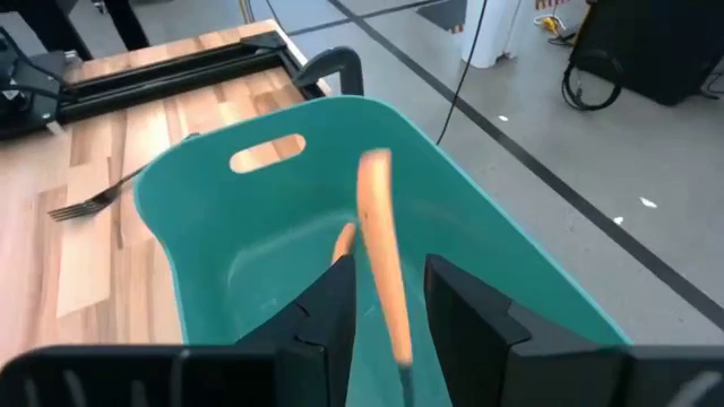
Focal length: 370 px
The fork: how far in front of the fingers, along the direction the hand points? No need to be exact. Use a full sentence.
Only counting the approach direction, the fork is forward of the fingertip plane by 259 mm.

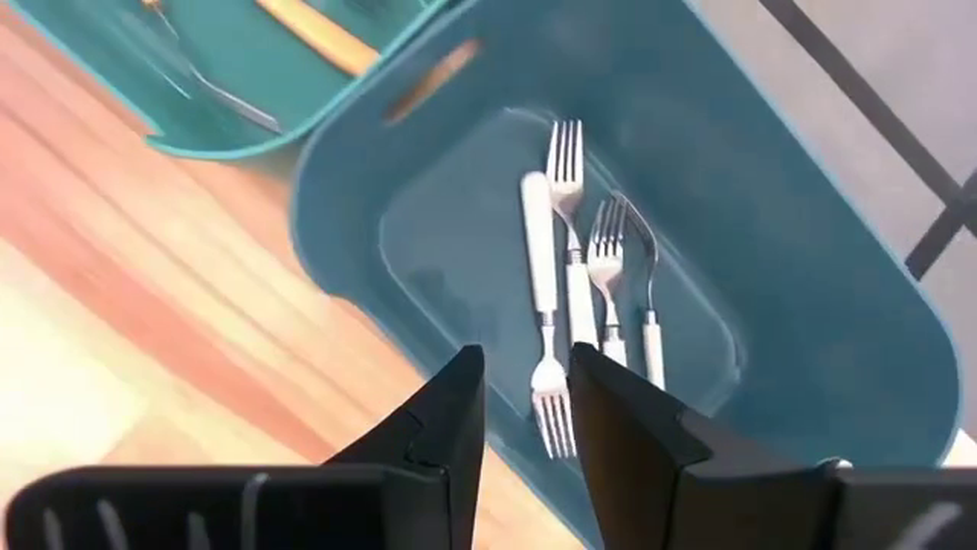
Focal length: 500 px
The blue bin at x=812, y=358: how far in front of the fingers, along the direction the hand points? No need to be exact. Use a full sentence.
Only counting the approach direction, the blue bin at x=812, y=358 is forward of the fingertip plane by 144 mm.

